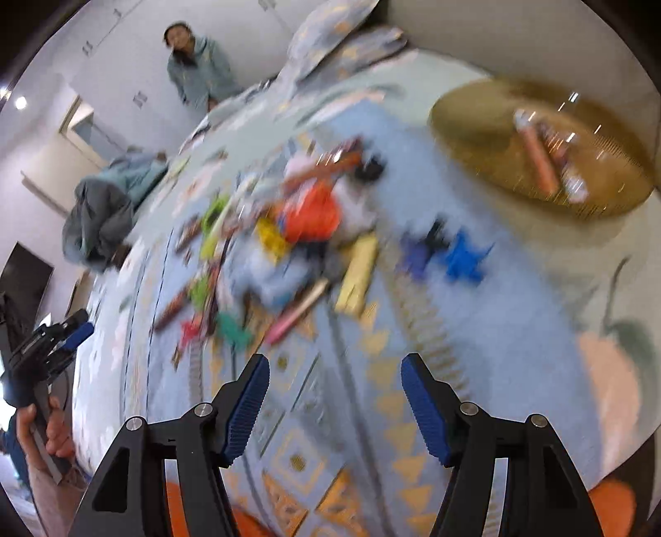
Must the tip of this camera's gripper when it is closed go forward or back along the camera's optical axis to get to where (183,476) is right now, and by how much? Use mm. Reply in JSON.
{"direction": "back", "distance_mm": 85}

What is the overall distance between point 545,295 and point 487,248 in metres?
0.068

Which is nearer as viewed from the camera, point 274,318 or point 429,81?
point 274,318

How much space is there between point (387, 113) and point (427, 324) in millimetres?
358

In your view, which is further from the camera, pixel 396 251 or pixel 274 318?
pixel 274 318

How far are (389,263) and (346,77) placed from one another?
65.0 cm

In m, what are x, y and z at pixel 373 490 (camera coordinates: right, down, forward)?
(0.032, 0.156, 0.152)

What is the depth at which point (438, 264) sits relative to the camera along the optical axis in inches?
8.22

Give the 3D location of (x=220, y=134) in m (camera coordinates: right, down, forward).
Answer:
(-0.435, -0.610, 0.783)

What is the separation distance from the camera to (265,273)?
0.799ft

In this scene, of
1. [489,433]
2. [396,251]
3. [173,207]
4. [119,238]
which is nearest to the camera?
[489,433]

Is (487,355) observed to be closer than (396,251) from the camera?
Yes

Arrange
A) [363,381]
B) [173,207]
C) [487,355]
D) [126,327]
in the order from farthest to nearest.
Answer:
[173,207], [126,327], [363,381], [487,355]

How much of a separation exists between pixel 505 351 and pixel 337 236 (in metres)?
0.183

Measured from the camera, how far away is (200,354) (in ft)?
0.977

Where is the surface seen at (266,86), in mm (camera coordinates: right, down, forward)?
(-319, -978, 899)

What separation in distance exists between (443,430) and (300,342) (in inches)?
7.31

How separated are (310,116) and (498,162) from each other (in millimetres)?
431

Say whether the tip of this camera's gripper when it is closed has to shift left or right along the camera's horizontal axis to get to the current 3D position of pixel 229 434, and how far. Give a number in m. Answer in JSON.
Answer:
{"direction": "left", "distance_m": 0.034}

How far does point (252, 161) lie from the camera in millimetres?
480

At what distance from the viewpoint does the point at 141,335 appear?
0.408 metres

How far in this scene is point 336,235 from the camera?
24.5 cm

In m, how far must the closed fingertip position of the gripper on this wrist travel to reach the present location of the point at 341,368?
0.086

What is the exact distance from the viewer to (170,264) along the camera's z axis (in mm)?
457

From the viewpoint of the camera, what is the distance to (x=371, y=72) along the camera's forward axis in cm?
48.1

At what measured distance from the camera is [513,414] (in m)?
0.133

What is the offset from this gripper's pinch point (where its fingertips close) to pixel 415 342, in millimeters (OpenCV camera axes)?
(64, 4, 62)
